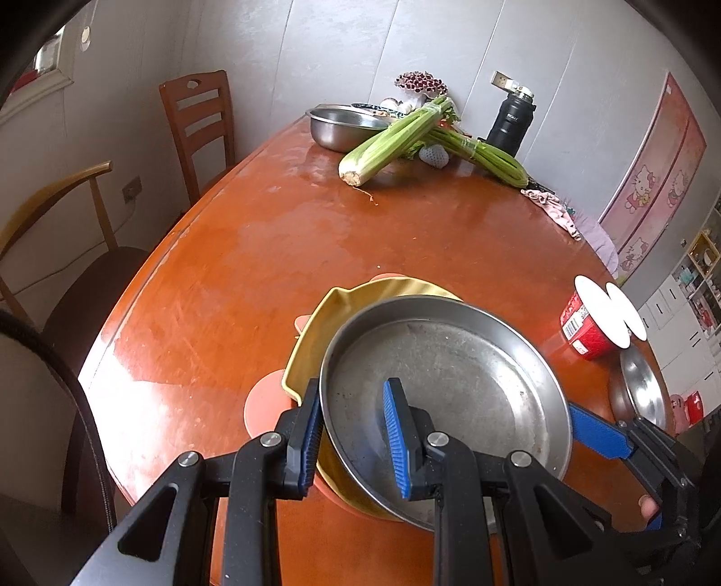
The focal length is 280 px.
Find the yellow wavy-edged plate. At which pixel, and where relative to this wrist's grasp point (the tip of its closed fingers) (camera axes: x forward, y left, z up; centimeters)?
[316, 334], offset (1.7, 2.2, 2.5)

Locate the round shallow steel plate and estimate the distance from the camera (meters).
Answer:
[451,374], 0.147 meters

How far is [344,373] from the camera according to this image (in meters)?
0.132

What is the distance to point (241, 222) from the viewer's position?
0.849 feet

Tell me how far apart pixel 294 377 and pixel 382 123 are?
1.757 feet

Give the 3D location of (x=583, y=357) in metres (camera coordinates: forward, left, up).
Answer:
(0.245, -0.268, -0.049)

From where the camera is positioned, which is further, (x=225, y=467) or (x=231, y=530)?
(x=225, y=467)

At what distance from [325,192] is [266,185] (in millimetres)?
77

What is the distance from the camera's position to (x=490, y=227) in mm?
382

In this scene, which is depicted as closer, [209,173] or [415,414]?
[415,414]

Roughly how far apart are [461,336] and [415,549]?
0.134 meters

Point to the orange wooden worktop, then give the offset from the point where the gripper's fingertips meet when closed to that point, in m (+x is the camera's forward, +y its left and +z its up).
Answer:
(271, 235), offset (0.124, 0.084, 0.114)

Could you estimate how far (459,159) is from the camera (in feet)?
2.030

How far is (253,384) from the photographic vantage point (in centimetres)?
16.1

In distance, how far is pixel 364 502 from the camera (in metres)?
0.106

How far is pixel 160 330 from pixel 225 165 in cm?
119.5

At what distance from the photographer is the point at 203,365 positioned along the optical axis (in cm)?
16.0

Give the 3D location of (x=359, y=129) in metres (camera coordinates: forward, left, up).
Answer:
(0.386, -0.003, 0.311)

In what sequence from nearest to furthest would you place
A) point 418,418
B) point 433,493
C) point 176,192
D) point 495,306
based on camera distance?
point 433,493
point 418,418
point 495,306
point 176,192

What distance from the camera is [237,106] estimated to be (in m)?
0.850
